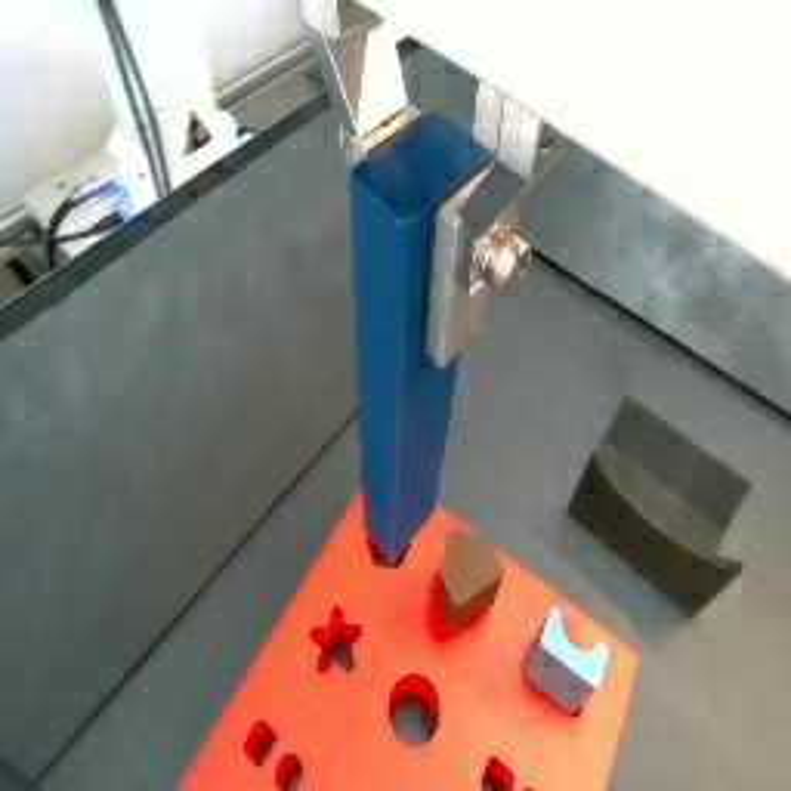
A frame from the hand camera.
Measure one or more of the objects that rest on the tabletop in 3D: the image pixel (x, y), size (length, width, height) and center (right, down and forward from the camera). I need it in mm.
black curved block: [659, 502]; [118, 111, 65]; [240, 65, 435] mm

